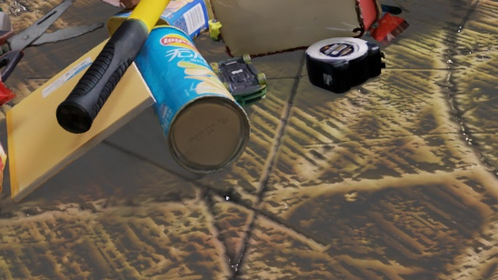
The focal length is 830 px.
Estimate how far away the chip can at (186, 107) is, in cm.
76.8
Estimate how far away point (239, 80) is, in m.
0.793
